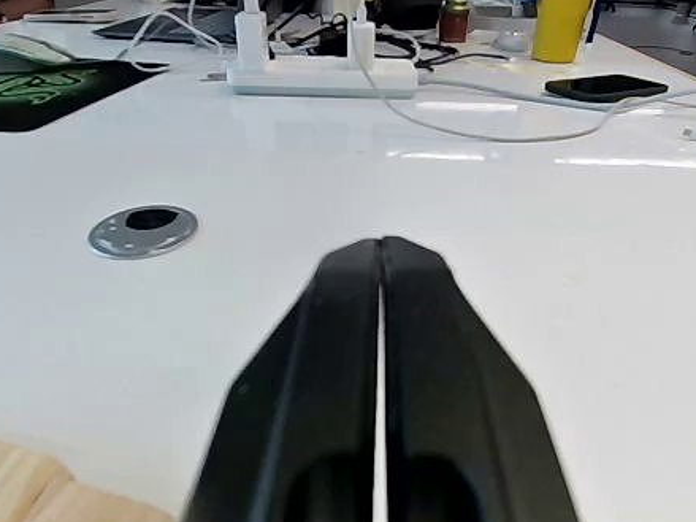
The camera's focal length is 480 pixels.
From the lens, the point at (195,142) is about 41.7 cm away.
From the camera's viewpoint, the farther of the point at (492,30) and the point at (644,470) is the point at (492,30).
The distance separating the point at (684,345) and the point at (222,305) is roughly 21.0 cm.
